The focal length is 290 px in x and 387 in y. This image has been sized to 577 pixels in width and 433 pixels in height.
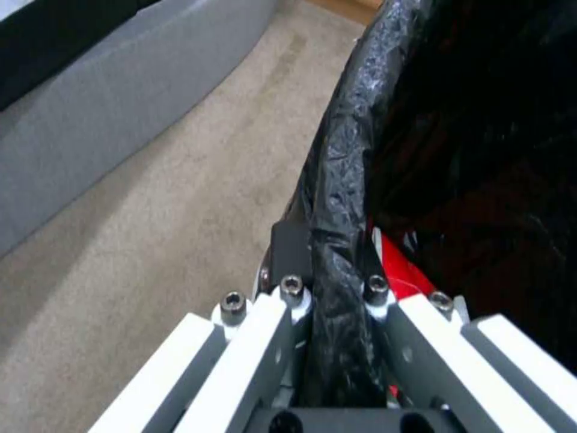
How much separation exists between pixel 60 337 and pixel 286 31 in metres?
0.84

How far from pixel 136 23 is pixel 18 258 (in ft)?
1.15

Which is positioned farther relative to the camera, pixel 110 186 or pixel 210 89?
pixel 210 89

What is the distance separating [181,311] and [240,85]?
482 mm

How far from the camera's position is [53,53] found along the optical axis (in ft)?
1.29

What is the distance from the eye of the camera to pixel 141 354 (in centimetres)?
43.0

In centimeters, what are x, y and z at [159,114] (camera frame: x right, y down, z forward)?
(-27.1, -15.8, 61.5)

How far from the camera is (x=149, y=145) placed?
0.62m

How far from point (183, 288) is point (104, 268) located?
0.13m

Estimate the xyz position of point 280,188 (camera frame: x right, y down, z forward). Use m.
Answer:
(-0.016, -0.042, 0.630)

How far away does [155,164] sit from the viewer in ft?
1.98

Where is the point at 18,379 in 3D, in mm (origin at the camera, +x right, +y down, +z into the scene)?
(-364, 167, 392)

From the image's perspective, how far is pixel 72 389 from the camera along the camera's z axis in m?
0.40

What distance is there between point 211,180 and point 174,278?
177 millimetres

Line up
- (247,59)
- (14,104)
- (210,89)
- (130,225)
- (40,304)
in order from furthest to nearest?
(247,59) → (210,89) → (130,225) → (40,304) → (14,104)

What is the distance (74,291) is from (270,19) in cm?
78.6

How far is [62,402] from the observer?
1.270 ft

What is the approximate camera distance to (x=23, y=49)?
1.143 ft

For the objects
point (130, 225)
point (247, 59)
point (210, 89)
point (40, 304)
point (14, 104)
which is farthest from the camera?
point (247, 59)

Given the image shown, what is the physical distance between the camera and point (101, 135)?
1.698ft

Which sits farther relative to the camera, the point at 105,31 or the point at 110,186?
the point at 110,186

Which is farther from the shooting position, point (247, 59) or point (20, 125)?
point (247, 59)

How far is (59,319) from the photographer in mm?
435
